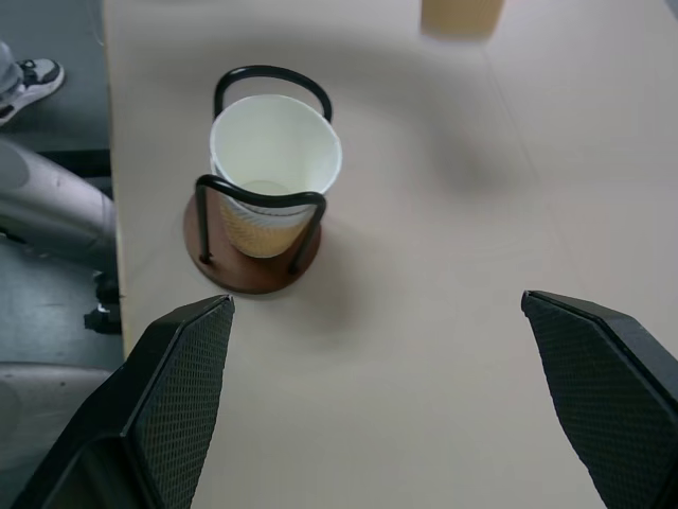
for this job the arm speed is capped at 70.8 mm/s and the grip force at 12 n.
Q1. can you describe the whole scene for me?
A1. a white paper cup with a tan band stands in a holder with a round brown base and black rails, on a pale tabletop. two dark gripper fingers come in from the bottom corners with open space between them, and a blurry tan object sits at the top edge. off to the left there are silvery rounded parts, a dark floor and someone's shoe.

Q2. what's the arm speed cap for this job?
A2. the arm speed is capped at 70.8 mm/s.

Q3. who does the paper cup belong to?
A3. i can't tell from the photo who owns the cup.

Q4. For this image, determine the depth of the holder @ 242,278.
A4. 12.2 inches

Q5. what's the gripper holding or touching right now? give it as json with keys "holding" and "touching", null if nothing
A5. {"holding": null, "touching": null}

